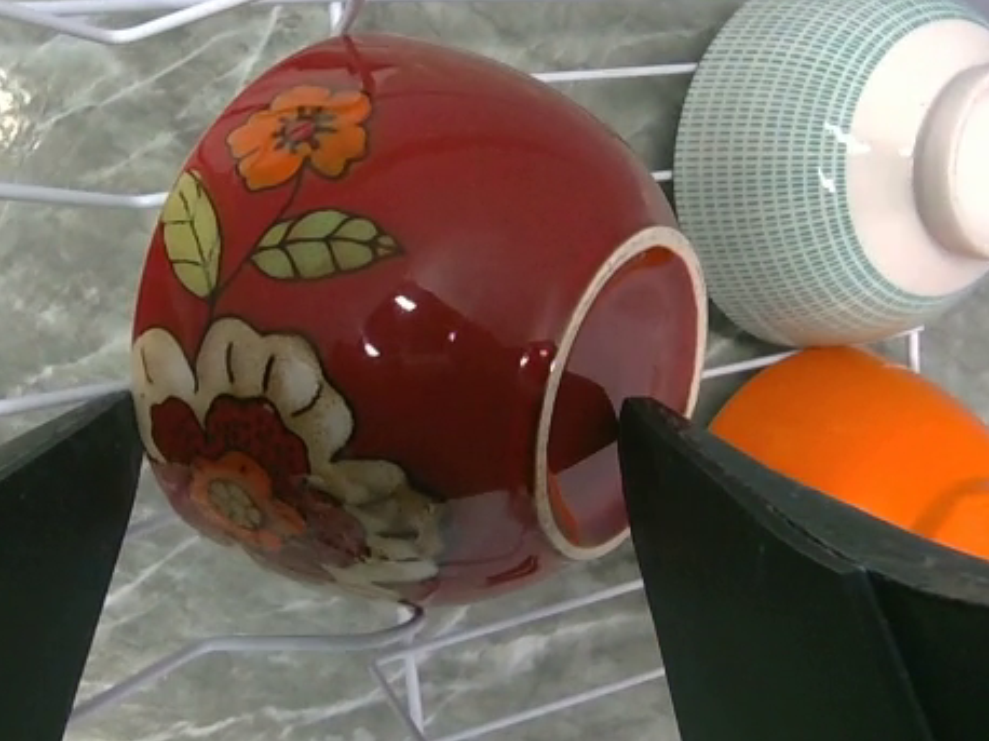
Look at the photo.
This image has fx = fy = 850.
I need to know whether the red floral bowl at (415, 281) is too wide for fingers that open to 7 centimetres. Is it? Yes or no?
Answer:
yes
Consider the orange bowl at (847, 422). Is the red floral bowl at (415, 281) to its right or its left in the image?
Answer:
left
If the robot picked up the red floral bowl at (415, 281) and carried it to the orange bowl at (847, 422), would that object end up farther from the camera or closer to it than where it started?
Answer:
farther
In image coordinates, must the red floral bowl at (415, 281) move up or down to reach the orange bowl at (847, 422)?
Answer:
down
